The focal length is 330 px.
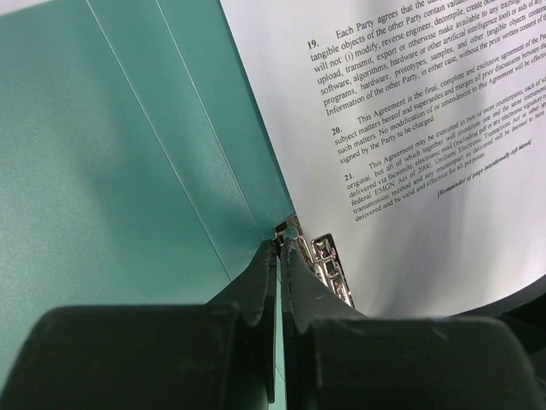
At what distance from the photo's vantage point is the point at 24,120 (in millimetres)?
110

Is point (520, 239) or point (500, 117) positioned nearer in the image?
point (500, 117)

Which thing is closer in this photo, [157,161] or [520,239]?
[157,161]

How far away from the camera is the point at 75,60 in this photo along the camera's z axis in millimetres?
109

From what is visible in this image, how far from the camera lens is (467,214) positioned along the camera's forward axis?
0.598 ft

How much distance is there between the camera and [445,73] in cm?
15.3

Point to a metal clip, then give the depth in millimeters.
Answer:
(326,260), 159 millimeters

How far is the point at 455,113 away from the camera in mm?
162

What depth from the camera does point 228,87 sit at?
126 mm

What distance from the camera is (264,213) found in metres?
0.15

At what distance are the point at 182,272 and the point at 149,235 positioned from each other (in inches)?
0.87

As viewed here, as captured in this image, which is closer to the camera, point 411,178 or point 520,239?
point 411,178

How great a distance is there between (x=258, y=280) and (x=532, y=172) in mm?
184

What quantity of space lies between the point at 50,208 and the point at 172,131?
0.172 ft

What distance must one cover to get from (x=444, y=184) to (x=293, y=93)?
0.309ft

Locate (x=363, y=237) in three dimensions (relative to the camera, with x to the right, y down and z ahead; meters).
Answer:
(0.042, 0.016, 0.162)

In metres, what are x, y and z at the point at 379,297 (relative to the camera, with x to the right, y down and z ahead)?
(0.055, 0.049, 0.179)

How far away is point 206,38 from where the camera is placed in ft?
0.39
